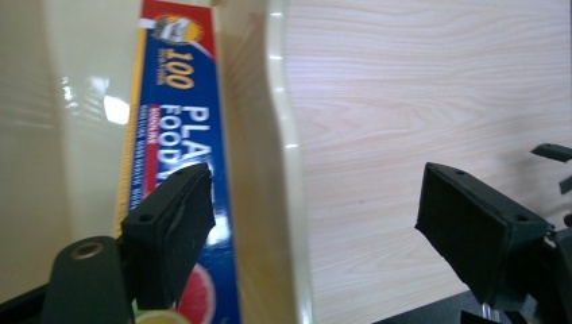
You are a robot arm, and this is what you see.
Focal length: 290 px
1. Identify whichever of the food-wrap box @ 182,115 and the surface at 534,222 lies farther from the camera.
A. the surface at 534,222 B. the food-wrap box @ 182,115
B. the food-wrap box @ 182,115
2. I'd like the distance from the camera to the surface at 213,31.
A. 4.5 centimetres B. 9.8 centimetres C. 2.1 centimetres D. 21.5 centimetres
D. 21.5 centimetres
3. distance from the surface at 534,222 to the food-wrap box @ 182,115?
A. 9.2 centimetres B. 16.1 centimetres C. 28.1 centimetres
B. 16.1 centimetres
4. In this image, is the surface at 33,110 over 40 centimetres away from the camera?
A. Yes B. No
B. No
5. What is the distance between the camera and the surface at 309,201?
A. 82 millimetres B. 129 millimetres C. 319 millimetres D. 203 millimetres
C. 319 millimetres
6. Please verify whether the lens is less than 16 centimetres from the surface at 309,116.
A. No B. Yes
A. No
